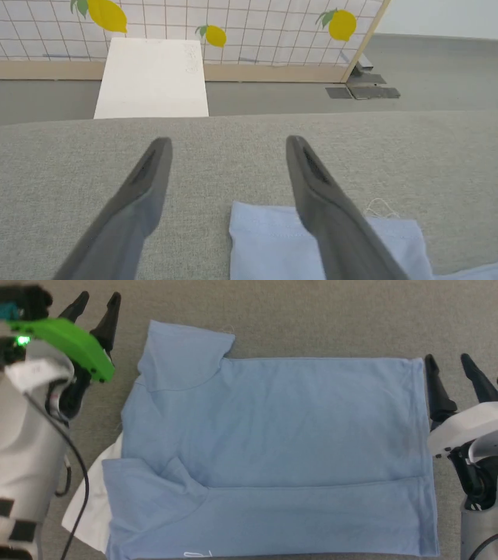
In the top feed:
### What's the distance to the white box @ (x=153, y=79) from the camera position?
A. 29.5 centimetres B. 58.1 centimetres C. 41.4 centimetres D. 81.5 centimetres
B. 58.1 centimetres

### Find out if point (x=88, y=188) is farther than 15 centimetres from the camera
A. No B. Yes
B. Yes

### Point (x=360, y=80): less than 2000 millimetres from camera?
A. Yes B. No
A. Yes

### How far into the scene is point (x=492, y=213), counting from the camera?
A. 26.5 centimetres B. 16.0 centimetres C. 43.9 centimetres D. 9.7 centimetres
A. 26.5 centimetres

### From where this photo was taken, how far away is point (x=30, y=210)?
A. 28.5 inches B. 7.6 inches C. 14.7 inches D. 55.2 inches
B. 7.6 inches

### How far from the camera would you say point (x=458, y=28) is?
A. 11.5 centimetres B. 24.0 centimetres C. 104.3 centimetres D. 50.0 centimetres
C. 104.3 centimetres

